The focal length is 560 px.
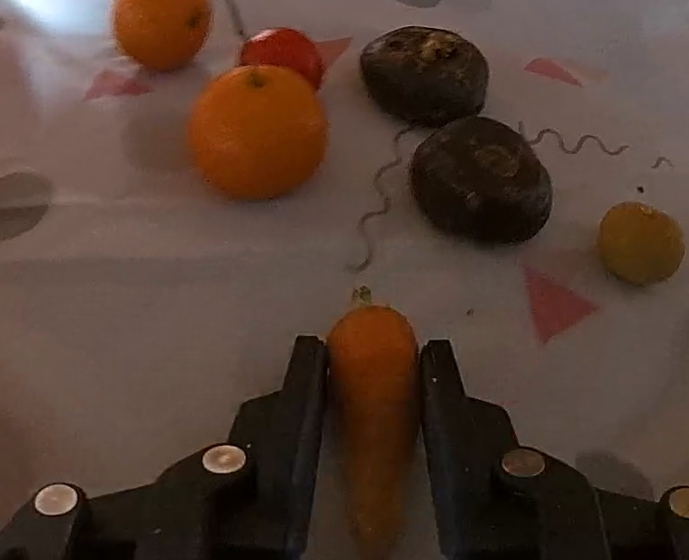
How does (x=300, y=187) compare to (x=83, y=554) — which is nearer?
(x=83, y=554)

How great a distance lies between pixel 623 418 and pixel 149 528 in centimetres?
12.1

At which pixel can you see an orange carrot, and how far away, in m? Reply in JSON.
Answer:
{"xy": [372, 419], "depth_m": 0.108}

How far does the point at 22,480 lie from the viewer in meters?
0.106

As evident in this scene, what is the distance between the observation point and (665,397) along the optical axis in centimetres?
13.6

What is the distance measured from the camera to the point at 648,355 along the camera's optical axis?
0.476ft

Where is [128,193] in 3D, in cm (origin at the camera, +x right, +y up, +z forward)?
(-6.5, 2.5, 15.7)

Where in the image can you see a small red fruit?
(285, 56)

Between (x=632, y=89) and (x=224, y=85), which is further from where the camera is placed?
(x=632, y=89)

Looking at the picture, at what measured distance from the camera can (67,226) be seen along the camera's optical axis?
14.7 centimetres

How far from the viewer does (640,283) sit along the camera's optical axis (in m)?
0.156

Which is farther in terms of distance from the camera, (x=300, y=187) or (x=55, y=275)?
(x=300, y=187)

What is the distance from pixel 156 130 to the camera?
6.81 inches

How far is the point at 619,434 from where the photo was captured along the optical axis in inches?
5.10

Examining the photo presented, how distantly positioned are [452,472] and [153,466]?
0.068 m

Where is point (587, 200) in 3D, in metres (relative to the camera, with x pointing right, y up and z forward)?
(0.085, 0.026, 0.180)

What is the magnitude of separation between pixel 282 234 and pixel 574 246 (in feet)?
0.300

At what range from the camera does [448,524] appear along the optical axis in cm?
7.3

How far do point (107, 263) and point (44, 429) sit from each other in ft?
0.163
